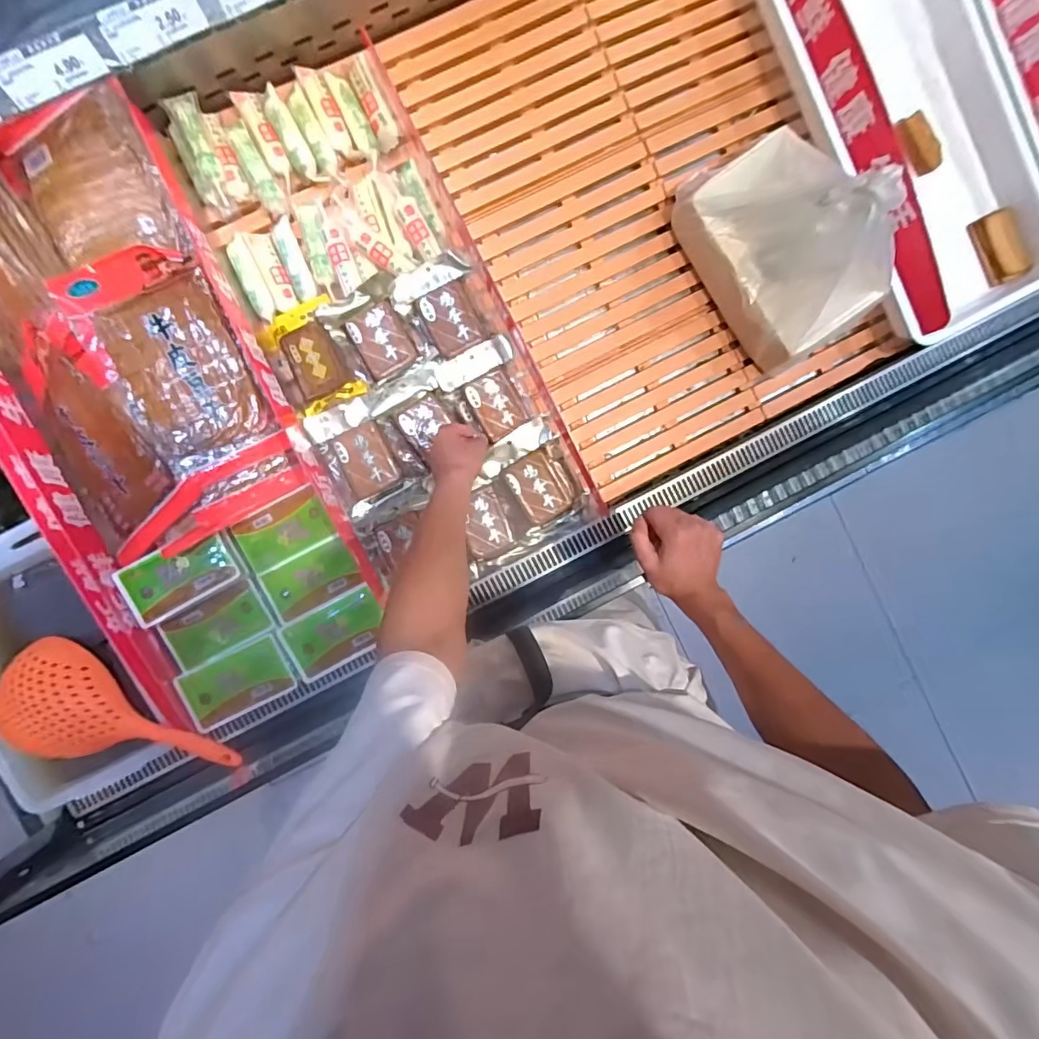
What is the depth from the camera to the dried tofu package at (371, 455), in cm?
76.2
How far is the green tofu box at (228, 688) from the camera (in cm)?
72.3
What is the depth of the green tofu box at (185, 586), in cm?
70.9
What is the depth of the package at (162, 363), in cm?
67.4
